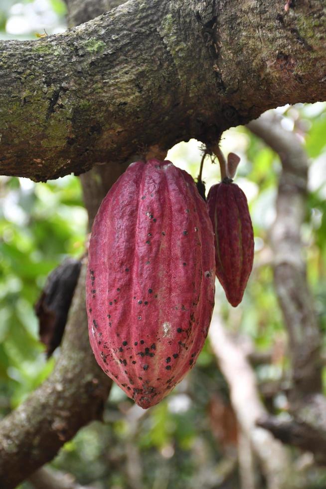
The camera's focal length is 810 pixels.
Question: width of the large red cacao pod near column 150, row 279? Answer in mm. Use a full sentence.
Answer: The span of the large red cacao pod near column 150, row 279 from edge to edge is 87 mm.

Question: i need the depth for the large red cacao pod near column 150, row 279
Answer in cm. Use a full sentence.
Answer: Measured from the camera, the large red cacao pod near column 150, row 279 is 54.7 cm away.

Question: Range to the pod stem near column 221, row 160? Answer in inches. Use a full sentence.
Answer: Measured from the camera, the pod stem near column 221, row 160 is 26.4 in away.

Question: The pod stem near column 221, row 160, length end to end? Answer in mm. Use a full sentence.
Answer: The maximum extent of the pod stem near column 221, row 160 is roughly 29 mm.

